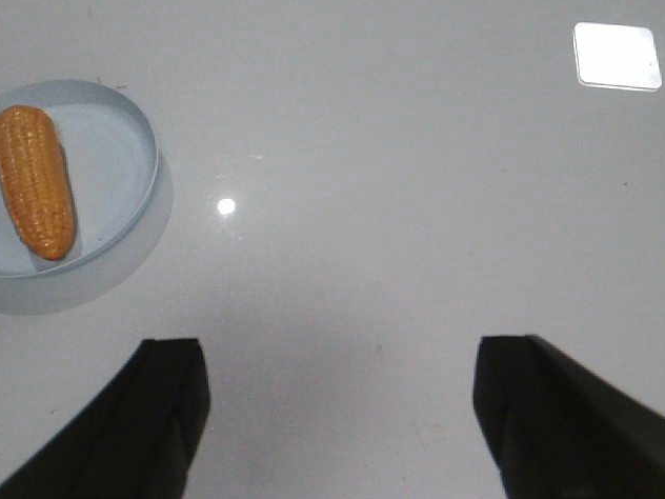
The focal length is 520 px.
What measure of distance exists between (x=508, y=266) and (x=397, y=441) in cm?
15.5

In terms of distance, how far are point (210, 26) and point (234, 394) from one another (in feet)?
1.166

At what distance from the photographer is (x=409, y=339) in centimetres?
37.3

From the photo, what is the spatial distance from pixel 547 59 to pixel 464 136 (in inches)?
4.99

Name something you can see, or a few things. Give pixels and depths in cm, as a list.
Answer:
- corn (36, 177): 38.3 cm
- plate (137, 175): 43.1 cm

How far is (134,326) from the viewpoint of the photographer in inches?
14.76

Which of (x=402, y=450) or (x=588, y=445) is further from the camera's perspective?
(x=402, y=450)

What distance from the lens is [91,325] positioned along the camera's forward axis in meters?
0.375

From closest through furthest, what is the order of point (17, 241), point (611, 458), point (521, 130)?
1. point (611, 458)
2. point (17, 241)
3. point (521, 130)

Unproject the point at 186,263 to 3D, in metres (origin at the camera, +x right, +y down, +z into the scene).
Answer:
(-0.112, 0.011, 0.397)

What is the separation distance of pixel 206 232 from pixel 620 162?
0.349m

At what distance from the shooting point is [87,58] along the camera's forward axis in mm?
487

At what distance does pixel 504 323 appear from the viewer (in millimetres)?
379

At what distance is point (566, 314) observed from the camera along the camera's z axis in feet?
1.257

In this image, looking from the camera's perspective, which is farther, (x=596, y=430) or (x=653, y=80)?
(x=653, y=80)

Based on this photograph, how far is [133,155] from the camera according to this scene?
439 millimetres

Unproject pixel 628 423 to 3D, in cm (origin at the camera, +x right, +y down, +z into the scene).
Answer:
(4.4, 2.6, 7.8)

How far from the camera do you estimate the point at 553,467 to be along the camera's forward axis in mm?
78
